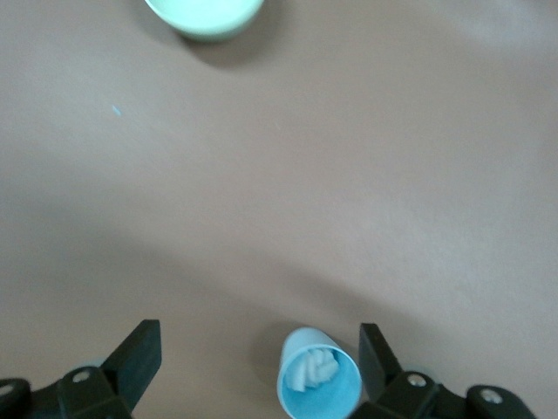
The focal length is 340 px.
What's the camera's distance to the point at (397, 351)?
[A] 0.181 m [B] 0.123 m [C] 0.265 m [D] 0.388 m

D

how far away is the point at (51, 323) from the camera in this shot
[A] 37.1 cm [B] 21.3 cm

A

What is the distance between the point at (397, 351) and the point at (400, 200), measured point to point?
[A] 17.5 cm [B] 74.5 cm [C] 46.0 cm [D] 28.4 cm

A

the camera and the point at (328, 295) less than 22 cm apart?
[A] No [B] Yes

A

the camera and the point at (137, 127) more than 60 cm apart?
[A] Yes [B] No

B

